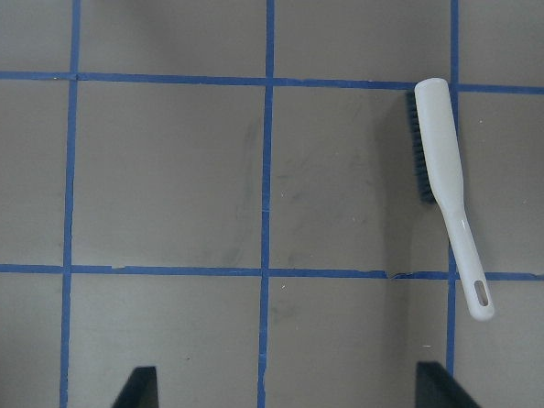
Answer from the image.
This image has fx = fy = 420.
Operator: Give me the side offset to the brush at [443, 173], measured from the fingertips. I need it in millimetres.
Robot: Right: 207 mm.
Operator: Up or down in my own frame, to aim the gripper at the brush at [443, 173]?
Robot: Up.
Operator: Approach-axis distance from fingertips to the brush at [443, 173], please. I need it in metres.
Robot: Roughly 0.335 m.
